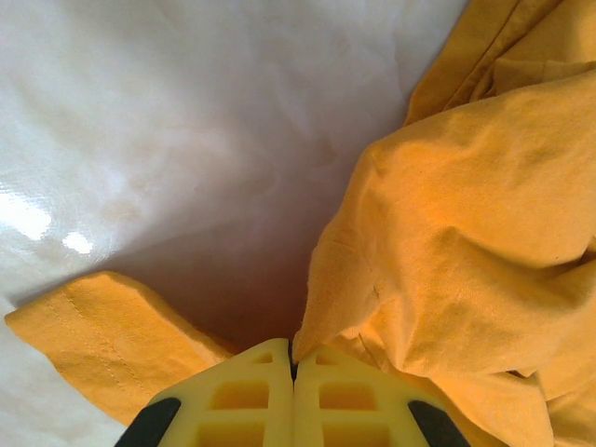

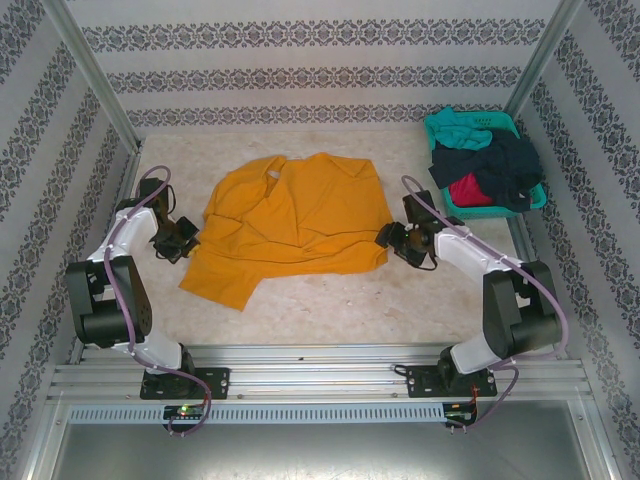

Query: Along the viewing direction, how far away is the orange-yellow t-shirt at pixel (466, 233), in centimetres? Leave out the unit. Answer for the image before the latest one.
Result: 14
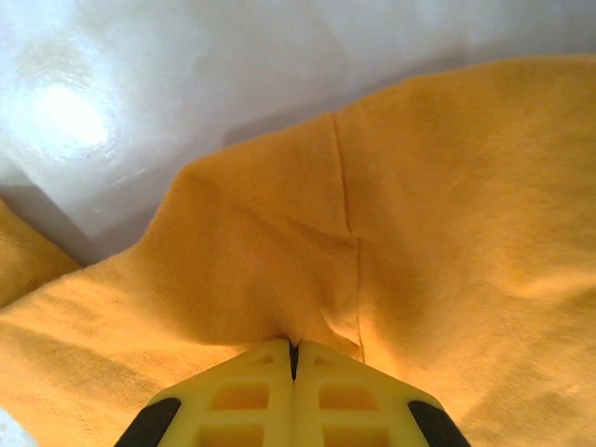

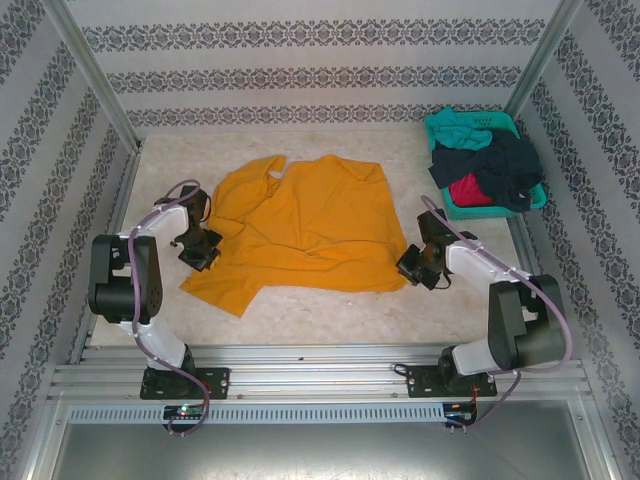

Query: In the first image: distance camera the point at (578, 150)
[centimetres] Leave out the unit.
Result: 12
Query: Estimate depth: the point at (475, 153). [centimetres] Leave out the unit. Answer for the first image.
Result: 13
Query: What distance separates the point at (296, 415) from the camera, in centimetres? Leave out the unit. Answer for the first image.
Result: 6
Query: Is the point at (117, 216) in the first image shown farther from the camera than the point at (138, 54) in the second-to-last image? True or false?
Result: True.
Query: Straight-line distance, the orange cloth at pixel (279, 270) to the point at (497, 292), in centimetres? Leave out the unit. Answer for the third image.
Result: 5
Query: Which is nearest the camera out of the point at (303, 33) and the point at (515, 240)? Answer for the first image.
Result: point at (303, 33)
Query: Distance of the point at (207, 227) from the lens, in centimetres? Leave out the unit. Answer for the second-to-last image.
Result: 8
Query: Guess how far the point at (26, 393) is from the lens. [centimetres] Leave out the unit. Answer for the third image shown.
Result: 11
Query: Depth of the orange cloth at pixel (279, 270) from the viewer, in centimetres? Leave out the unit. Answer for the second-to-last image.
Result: 9
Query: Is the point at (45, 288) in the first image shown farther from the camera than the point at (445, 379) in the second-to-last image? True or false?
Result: True.
